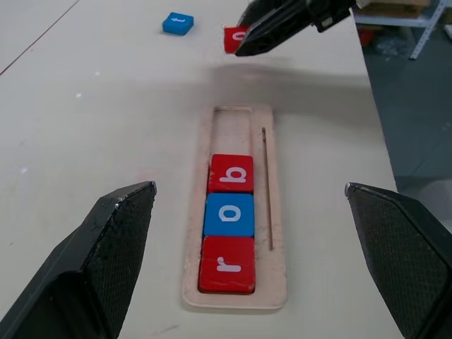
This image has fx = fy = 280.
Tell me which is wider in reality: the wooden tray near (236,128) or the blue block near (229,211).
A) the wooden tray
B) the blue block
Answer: A) the wooden tray
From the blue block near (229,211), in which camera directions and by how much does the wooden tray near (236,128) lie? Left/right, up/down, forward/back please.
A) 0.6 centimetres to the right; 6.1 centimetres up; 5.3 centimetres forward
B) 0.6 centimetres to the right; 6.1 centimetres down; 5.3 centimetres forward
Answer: A) 0.6 centimetres to the right; 6.1 centimetres up; 5.3 centimetres forward
